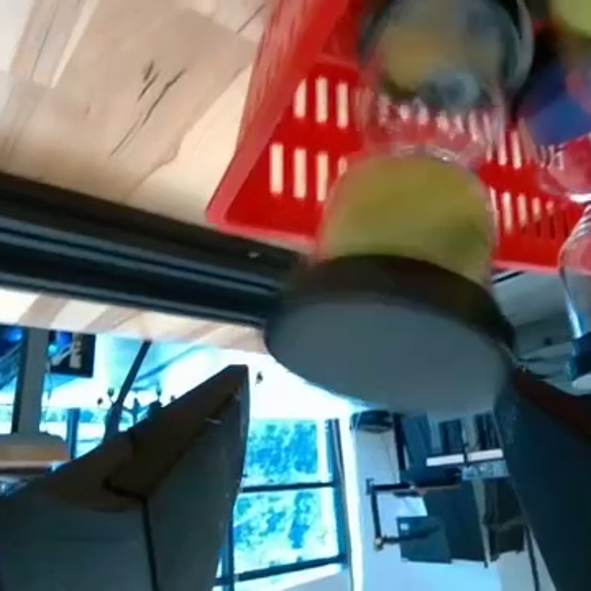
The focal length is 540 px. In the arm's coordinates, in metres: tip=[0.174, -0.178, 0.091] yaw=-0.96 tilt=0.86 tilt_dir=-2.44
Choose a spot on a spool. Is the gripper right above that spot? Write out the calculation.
Spool: at (396, 279)
Spot straight below the gripper: (374, 390)
Error right in the picture ≈ 0.004 m
Error up in the picture ≈ 0.024 m
Picture right, in the arm's axes = (cos(yaw), sin(yaw)) = (cos(-0.96), sin(-0.96)) = (0.574, -0.819)
Picture up, in the arm's axes = (-sin(yaw), cos(yaw)) = (0.819, 0.574)
Move = error right × picture right + error up × picture up = 0.004 × (0.574, -0.819) + 0.024 × (0.819, 0.574) = (0.022, 0.011) m
New position = tip + move = (0.174, -0.178) + (0.022, 0.011) = (0.196, -0.167) m
Length of the move = √(0.022² + 0.011²) = 0.025 m
Lined up (within 0.02 m)? 0.025 ≥ 0.02, so no
